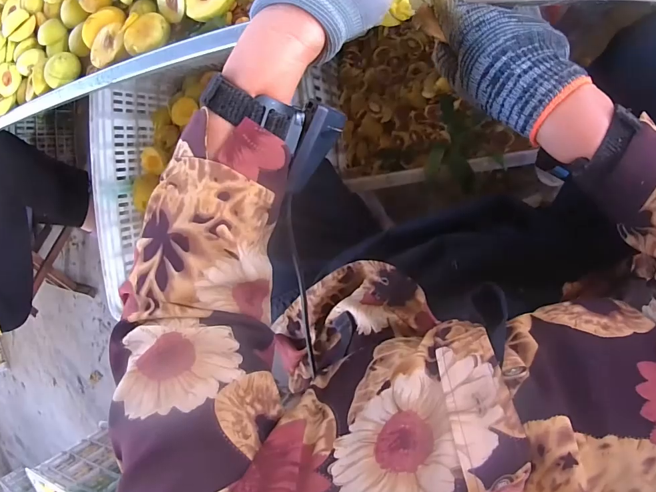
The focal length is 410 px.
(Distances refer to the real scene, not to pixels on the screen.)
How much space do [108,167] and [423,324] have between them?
26.65 inches

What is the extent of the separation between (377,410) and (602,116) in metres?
0.232

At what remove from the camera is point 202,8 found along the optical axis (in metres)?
0.384

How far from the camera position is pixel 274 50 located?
0.226 m

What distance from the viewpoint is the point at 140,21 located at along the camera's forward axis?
0.412 m

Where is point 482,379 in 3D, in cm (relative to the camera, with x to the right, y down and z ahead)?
(8.4, 7.6, 20.7)

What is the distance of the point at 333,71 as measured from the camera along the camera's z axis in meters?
0.660

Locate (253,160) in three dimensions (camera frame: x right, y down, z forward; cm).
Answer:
(-4.6, -5.2, 24.7)

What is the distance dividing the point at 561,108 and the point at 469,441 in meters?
0.207

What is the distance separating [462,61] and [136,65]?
1.203ft

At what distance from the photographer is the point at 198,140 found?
24.0 cm

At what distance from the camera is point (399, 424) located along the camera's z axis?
0.201m

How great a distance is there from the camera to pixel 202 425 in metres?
0.197

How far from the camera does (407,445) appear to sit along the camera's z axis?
0.191 meters

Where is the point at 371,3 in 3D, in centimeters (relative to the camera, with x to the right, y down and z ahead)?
(2.8, -16.1, 23.9)

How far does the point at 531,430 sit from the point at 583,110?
0.195m

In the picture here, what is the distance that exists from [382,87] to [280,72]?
44.4cm

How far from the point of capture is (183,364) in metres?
0.226
